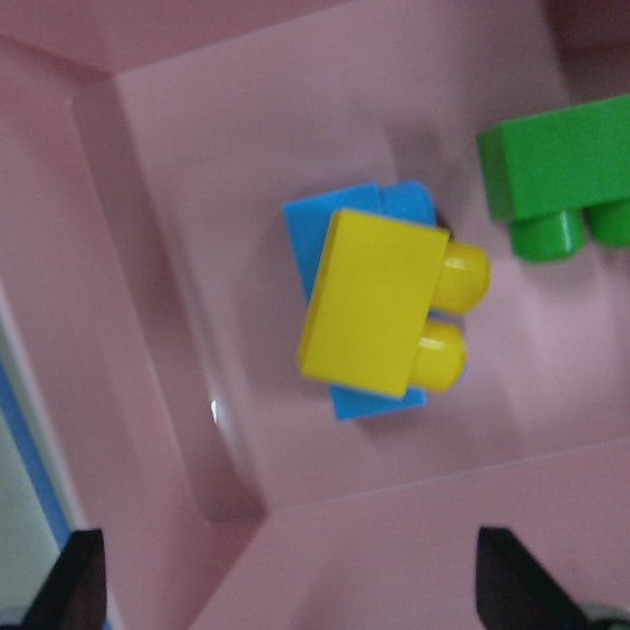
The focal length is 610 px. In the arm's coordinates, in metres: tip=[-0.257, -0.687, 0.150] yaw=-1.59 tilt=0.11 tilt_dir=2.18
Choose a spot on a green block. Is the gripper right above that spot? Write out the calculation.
Green block: at (559, 169)
Spot straight below the gripper: (297, 379)
Error right in the image ≈ 0.102 m
Error up in the image ≈ 0.099 m
Image right, in the arm's axes = (cos(yaw), sin(yaw)) = (cos(-1.59), sin(-1.59)) = (-0.019, -1.000)
Image up, in the arm's axes = (-sin(yaw), cos(yaw)) = (1.000, -0.019)
Move = error right × image right + error up × image up = 0.102 × (-0.019, -1.000) + 0.099 × (1.000, -0.019) = (0.097, -0.104) m
New position = tip + move = (-0.257, -0.687) + (0.097, -0.104) = (-0.160, -0.791) m
Distance to move = √(0.097² + (-0.104)²) = 0.142 m
Lined up (within 0.02 m)? 0.142 ≥ 0.02, so no
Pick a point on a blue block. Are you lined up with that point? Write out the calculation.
Blue block: at (407, 202)
Spot straight below the gripper: (297, 379)
Error right in the image ≈ 0.046 m
Error up in the image ≈ 0.087 m
Image right, in the arm's axes = (cos(yaw), sin(yaw)) = (cos(-1.59), sin(-1.59)) = (-0.019, -1.000)
Image up, in the arm's axes = (-sin(yaw), cos(yaw)) = (1.000, -0.019)
Move = error right × image right + error up × image up = 0.046 × (-0.019, -1.000) + 0.087 × (1.000, -0.019) = (0.086, -0.048) m
New position = tip + move = (-0.257, -0.687) + (0.086, -0.048) = (-0.171, -0.735) m
Distance to move = √(0.086² + (-0.048)²) = 0.098 m
Lined up (within 0.02 m)? 0.098 ≥ 0.02, so no
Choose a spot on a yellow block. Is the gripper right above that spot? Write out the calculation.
Yellow block: at (387, 269)
Spot straight below the gripper: (297, 379)
Error right in the image ≈ 0.034 m
Error up in the image ≈ 0.063 m
Image right, in the arm's axes = (cos(yaw), sin(yaw)) = (cos(-1.59), sin(-1.59)) = (-0.019, -1.000)
Image up, in the arm's axes = (-sin(yaw), cos(yaw)) = (1.000, -0.019)
Move = error right × image right + error up × image up = 0.034 × (-0.019, -1.000) + 0.063 × (1.000, -0.019) = (0.062, -0.035) m
New position = tip + move = (-0.257, -0.687) + (0.062, -0.035) = (-0.195, -0.722) m
Distance to move = √(0.062² + (-0.035)²) = 0.071 m
Lined up (within 0.02 m)? 0.071 ≥ 0.02, so no
